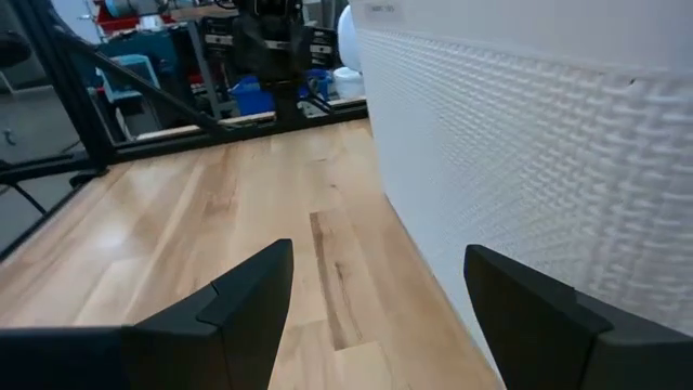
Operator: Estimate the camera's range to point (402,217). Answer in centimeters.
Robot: Approx. 36.4cm
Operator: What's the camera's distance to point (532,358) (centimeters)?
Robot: Approx. 7.5cm
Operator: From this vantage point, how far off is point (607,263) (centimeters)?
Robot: Approx. 9.9cm
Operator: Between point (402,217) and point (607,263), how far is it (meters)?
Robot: Approx. 0.266m
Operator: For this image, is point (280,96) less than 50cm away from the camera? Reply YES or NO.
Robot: NO
